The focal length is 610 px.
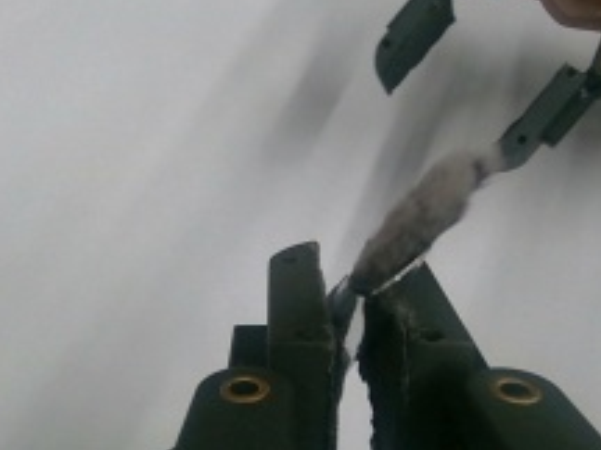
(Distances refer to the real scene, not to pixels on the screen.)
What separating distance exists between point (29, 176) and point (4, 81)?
5.4 cm

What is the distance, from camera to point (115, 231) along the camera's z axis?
0.24 metres

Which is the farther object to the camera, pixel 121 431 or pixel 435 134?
pixel 435 134

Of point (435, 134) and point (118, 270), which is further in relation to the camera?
point (435, 134)

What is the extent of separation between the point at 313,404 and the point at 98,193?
19.5 centimetres

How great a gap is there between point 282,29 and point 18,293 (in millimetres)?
196

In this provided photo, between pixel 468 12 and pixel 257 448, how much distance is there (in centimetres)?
36.8

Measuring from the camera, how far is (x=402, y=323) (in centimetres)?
8.6

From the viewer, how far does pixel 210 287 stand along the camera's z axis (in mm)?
242

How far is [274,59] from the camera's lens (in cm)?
31.9

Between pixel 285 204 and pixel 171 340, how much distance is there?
0.08 meters

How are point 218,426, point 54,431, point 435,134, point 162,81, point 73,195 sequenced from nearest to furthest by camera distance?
1. point 218,426
2. point 54,431
3. point 73,195
4. point 162,81
5. point 435,134

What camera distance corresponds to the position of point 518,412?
68mm

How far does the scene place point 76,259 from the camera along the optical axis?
23.5 centimetres

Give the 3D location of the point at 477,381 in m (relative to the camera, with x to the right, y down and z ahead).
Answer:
(0.022, 0.020, 0.074)

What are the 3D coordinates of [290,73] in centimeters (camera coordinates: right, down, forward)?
(-0.5, -7.8, 31.6)

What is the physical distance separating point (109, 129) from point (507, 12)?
26.1 centimetres

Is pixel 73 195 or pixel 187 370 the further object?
pixel 73 195

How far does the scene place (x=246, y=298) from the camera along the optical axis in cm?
24.2

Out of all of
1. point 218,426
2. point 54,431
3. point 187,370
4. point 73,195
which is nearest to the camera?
point 218,426

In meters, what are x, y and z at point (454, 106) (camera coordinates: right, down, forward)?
(0.083, -0.063, 0.331)

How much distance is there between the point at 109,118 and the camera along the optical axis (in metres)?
0.28

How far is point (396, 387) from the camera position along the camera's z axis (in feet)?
0.27
